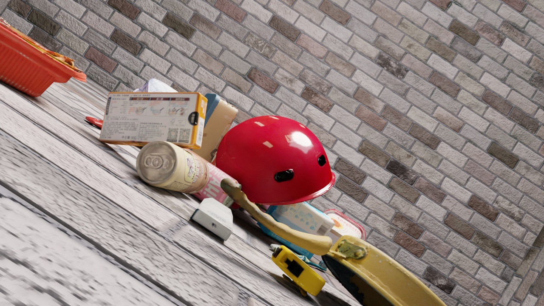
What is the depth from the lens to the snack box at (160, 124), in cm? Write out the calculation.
Edges: (103, 117), (204, 121)
Real size across the line of sight ≈ 14.4 cm
Size in the image = √((204 − 103)² + (121 − 117)²) = 101 px
Focal length ≈ 390 px
Distance = focal length × real size / size in the image = 390 × 14.4 / 101 = 55.6 cm
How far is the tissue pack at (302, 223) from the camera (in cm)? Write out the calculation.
Edges: (257, 223), (311, 257)
Real size across the line of sight ≈ 12.3 cm
Size in the image = √((311 − 257)² + (257 − 223)²) = 64 px
Distance = focal length × real size / size in the image = 390 × 12.3 / 64 = 75.0 cm
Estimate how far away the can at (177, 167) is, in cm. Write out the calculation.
Edges: (136, 158), (209, 175)
Real size across the line of sight ≈ 10.1 cm
Size in the image = √((209 − 136)² + (175 − 158)²) = 75 px
Distance = focal length × real size / size in the image = 390 × 10.1 / 75 = 52.5 cm
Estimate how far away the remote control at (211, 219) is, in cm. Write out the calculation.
Edges: (195, 209), (231, 233)
Real size across the line of sight ≈ 5.4 cm
Size in the image = √((231 − 195)² + (233 − 209)²) = 43 px
Distance = focal length × real size / size in the image = 390 × 5.4 / 43 = 49.0 cm
